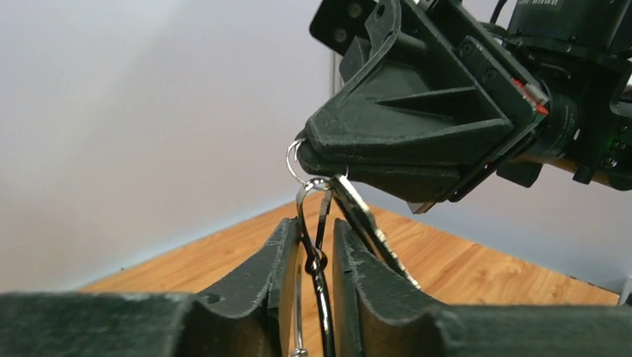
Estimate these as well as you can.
how far away is the point at <521, 255> from the camera in this shot
Round it. Reply in plain English.
Answer:
I'd estimate 33 inches.
Please report the distance between the lens and the point at <102, 100>. Round it. Reply in plain English.
Answer:
Maybe 25 inches.
The point at <428, 181> vs the point at <370, 206>: is the first one nearer the camera? Yes or no?
Answer:
yes
need distance the point at <428, 181> to the point at <521, 255>
Round it. Reply in plain English.
Answer:
approx 32 inches
Which of the two, the point at <610, 338> or the point at <499, 118>, is further from the camera? Reply in plain English.
Answer:
The point at <499, 118> lies farther out.
